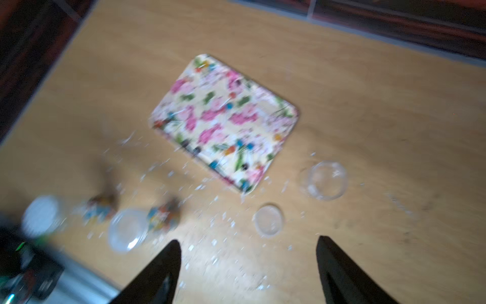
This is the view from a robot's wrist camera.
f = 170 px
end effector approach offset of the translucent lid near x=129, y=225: 11.7 cm
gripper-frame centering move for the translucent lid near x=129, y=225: left: 17.7 cm and down: 11.9 cm
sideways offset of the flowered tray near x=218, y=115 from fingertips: left: 6.9 cm
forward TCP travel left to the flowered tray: 33.3 cm
